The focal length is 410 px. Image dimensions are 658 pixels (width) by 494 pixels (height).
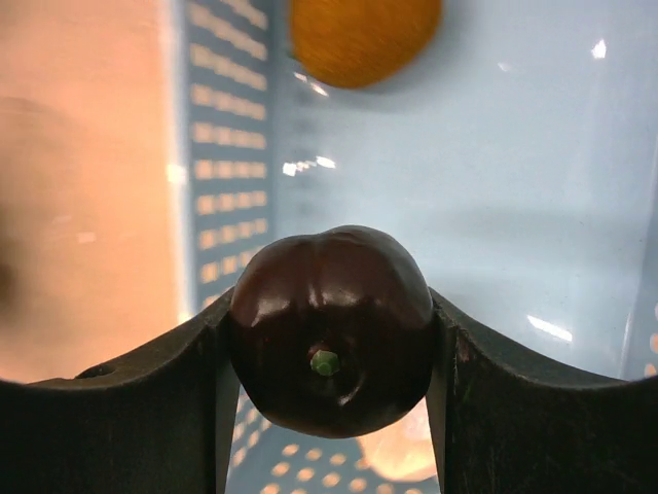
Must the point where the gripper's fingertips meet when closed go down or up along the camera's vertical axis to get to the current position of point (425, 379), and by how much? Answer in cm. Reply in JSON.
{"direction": "down", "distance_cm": 1.8}

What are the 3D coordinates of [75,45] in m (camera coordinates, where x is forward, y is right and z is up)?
(0.255, -0.167, 0.132)

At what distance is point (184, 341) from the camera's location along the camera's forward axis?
3.64 inches

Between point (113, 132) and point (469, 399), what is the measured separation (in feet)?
0.879

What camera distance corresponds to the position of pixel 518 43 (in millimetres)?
192

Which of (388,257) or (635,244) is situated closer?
(388,257)

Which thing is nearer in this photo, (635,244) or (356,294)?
(356,294)

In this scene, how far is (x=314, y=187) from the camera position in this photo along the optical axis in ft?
0.755

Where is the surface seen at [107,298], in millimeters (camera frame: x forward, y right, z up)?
(285, -163, -33)

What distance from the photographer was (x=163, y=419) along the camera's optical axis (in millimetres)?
72

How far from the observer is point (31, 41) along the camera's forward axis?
0.862 feet

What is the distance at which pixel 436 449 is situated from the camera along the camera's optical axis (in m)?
0.117

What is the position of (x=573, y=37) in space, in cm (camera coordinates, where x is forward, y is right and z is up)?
(18.6, 11.1, 10.0)

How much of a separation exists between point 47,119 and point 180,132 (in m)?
0.180

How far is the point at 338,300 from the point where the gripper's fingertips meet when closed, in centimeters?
5.4

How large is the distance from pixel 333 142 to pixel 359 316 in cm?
14.8

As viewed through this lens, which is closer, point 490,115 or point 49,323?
point 490,115

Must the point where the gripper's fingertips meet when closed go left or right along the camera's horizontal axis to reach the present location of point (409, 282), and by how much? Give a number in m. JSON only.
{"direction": "right", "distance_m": 0.020}

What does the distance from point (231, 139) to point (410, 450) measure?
174 mm

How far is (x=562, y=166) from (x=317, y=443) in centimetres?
20.6

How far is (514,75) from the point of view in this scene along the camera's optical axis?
195mm

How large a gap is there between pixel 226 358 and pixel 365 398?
4.0cm

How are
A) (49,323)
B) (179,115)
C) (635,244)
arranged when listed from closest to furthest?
(179,115), (635,244), (49,323)

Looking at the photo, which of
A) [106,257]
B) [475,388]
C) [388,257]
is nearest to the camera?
[475,388]

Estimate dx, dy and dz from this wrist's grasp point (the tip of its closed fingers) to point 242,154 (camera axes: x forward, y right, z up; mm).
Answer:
(50, -45, 64)

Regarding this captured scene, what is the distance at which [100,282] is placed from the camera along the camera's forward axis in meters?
0.284

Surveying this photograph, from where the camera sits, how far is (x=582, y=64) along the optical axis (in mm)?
187
